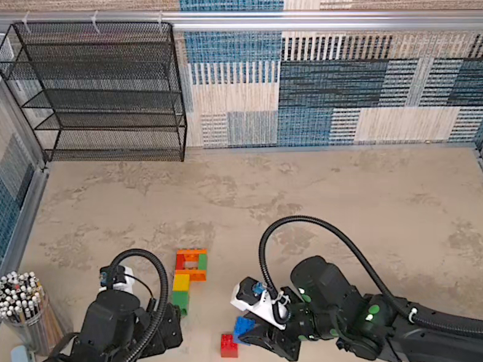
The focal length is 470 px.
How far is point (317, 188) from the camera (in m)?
1.16
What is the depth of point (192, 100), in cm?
115.7
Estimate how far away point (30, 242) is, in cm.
107.1
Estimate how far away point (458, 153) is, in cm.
122.2
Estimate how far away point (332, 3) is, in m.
0.96
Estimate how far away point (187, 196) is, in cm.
115.2
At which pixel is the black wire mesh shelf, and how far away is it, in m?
(90, 91), 1.120 m
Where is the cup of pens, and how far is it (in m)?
(19, 298), 0.767 m
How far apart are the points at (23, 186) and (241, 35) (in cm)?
68.1
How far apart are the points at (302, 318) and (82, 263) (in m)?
0.56
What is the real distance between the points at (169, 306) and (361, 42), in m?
0.71
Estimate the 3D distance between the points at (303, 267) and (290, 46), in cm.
57.4
